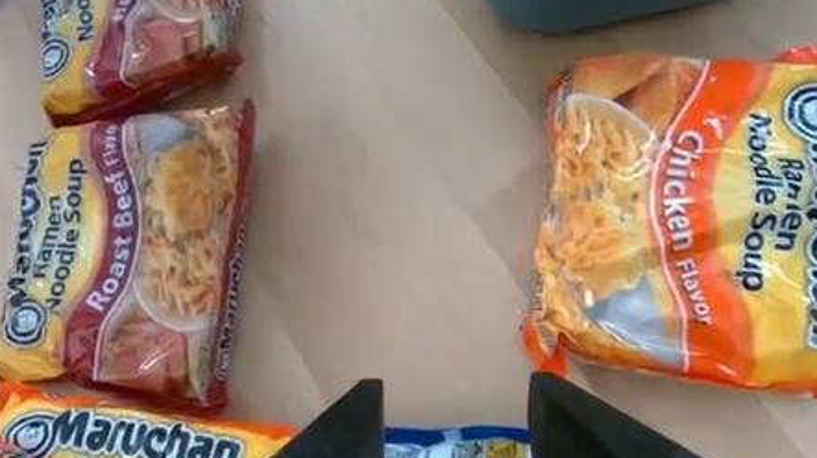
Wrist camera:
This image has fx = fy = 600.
1. From the viewpoint of someone looking back toward the camera, is the maroon roast-beef packet at pixel (135, 257) left of the orange chicken-flavor packet at pixel (697, 220)?
no
2. Suppose a pointer is wrongly resting on the maroon roast-beef packet at pixel (135, 257) instead of the orange chicken-flavor packet at pixel (697, 220). To fix it, should it slide left or right in the picture?
right
